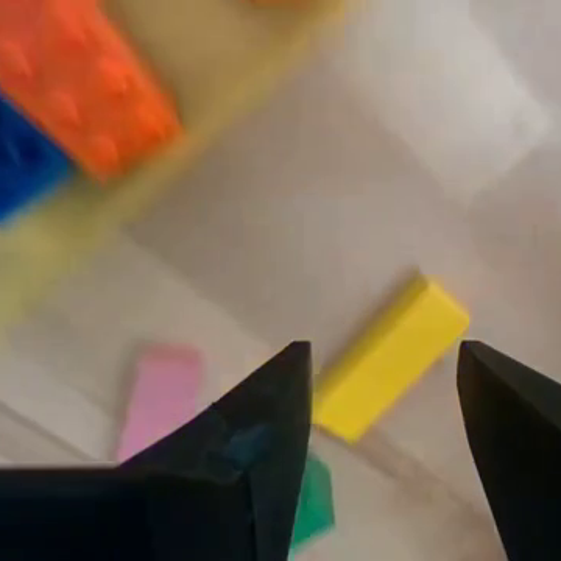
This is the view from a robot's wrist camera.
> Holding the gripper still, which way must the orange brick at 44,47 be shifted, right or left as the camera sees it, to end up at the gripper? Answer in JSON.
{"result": "right"}
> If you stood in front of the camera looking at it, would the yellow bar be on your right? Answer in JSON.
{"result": "no"}
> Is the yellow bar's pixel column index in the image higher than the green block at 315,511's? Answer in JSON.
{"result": "yes"}
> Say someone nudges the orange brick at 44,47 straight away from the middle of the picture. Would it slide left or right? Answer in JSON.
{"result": "left"}
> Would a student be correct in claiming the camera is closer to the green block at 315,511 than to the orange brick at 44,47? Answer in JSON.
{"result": "no"}
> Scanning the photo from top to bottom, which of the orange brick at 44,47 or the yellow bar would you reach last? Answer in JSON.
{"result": "the yellow bar"}
